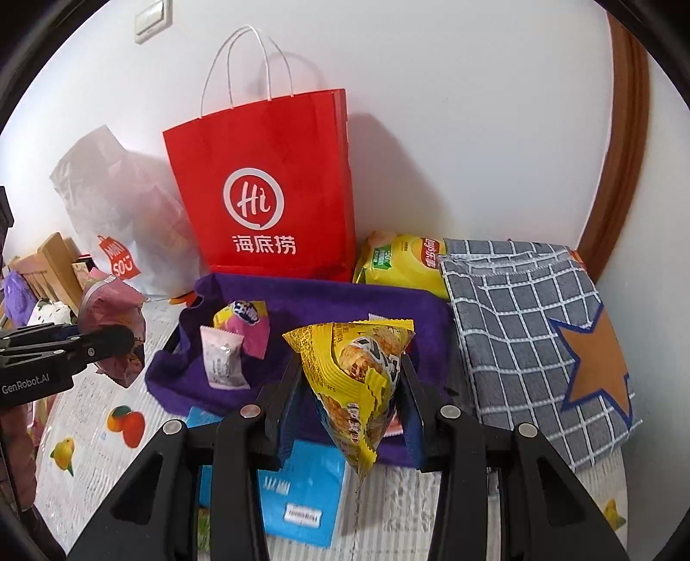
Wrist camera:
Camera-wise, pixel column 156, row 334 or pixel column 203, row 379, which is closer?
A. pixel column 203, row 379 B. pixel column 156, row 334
A
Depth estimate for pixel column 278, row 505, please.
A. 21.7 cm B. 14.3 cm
B
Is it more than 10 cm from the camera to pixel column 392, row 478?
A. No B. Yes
B
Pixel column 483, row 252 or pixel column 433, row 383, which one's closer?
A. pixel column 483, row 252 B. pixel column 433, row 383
B
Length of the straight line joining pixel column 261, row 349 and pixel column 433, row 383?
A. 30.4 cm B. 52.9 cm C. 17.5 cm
C
